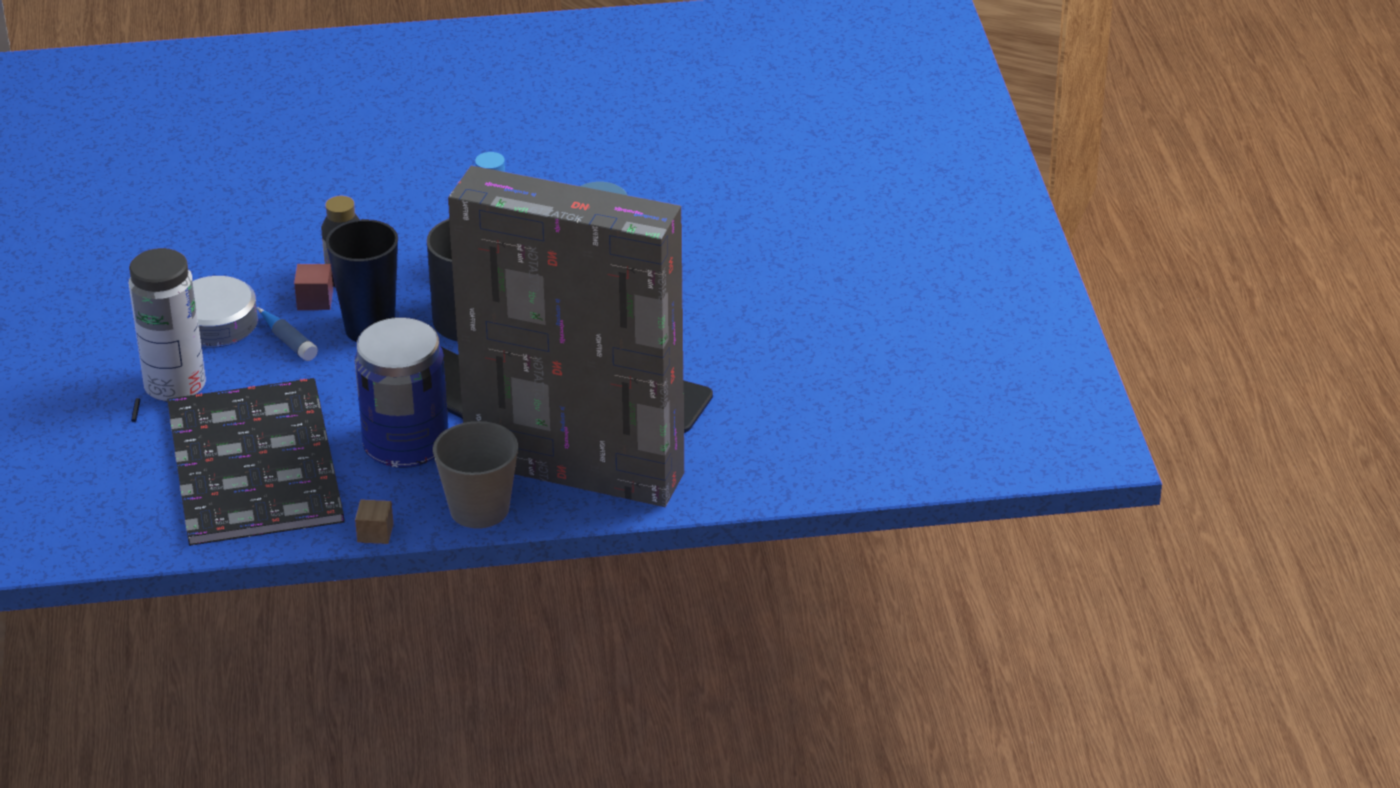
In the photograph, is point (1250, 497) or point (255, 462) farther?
point (1250, 497)

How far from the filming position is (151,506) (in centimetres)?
295.7

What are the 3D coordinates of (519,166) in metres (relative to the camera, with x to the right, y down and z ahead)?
(-0.200, -0.253, 3.413)

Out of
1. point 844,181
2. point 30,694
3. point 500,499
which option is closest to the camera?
point 500,499

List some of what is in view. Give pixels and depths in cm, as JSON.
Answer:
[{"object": "jar", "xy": [400, 391], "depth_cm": 293.5}, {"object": "marker", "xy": [290, 336], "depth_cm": 314.1}]

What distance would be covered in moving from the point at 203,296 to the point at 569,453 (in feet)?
1.541

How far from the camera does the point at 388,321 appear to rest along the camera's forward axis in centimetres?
297.6

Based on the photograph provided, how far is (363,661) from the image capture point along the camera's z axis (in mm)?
3709

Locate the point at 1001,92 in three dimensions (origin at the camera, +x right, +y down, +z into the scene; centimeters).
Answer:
(34.6, -34.6, 352.7)

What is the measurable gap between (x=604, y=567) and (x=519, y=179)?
1.094 m

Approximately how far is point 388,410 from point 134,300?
0.933ft

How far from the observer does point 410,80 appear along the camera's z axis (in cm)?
355.5

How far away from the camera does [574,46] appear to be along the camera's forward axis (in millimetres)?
3611

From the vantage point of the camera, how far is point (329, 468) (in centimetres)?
298.2

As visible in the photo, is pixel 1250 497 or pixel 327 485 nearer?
pixel 327 485

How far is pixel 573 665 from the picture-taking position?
3.702 m

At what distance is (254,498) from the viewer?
9.670 ft

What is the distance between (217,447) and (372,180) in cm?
49.3
